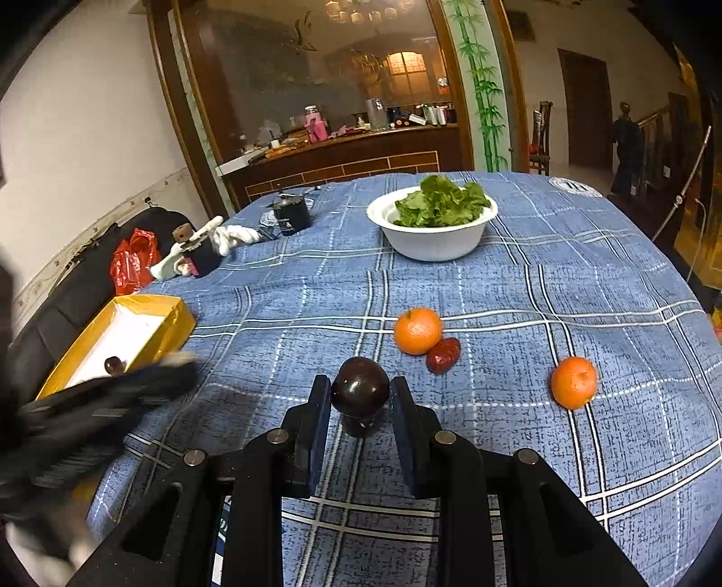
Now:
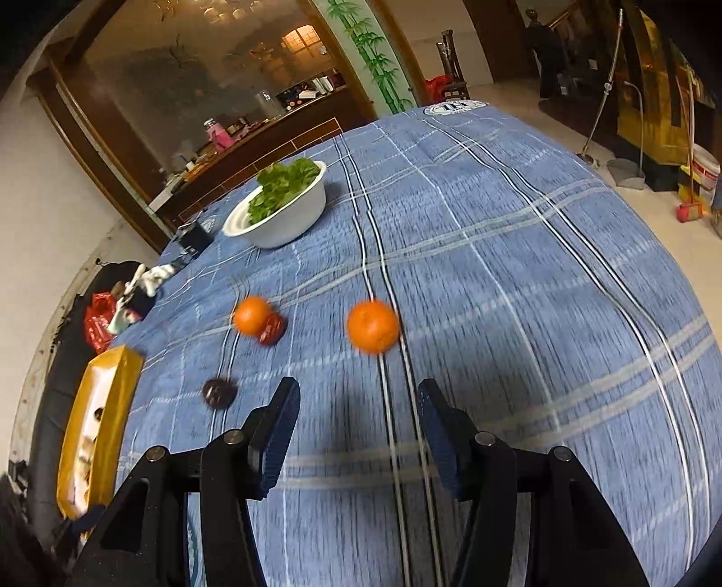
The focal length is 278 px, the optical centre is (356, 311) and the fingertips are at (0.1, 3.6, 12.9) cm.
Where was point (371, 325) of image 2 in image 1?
[587, 384]
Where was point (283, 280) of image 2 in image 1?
[440, 301]
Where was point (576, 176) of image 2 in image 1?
[686, 295]
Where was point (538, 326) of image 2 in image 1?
[672, 409]
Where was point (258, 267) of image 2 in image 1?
[407, 276]
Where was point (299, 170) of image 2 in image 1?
[469, 193]
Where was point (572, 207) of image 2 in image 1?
[685, 320]
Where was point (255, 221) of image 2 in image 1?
[406, 223]
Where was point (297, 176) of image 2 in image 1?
[465, 199]
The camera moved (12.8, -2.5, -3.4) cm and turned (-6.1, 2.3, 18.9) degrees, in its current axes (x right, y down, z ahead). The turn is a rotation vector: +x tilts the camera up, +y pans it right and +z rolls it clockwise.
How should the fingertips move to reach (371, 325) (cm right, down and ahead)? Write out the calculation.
Same point in image 1: (587, 384)
Lens distortion: too large to triangulate
Depth ~ 16.1 cm
Right of the camera = (x - centre x) * depth / focal length = (371 - 356) * 16.1 / 278 = 0.9 cm
Down from the camera = (y - centre y) * depth / focal length = (325 - 311) * 16.1 / 278 = 0.8 cm
From the fingertips = (right, down, depth) - fingertips = (0.9, 0.8, 16.1) - (0.1, 3.6, 12.9) = (0.8, -2.8, 3.2) cm
Between the fingers? no
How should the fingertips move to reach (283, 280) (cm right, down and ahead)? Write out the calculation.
Same point in image 1: (440, 301)
Lens distortion: small
Without the rotation = (440, 301) rotated by (6.1, -2.3, -18.9) degrees = (417, 247)
Shift in x = 417 - 283 = 134 px
Pixels from centre = 417 - 356 = 61 px
Depth = (focal length * move right - pixels from centre * move ahead) / shift = (278 * 12.8 - 61 * (-3.4)) / 134 = (3558.4 - (-207.4)) / 134 = 3765.8 / 134 = 28.1 cm
Right of the camera ~ -7.7 cm
Down from the camera ~ -3.3 cm
From the fingertips = (right, down, depth) - fingertips = (-7.7, -3.3, 28.1) - (0.1, 3.6, 12.9) = (-7.8, -6.9, 15.2) cm
Between the fingers? no
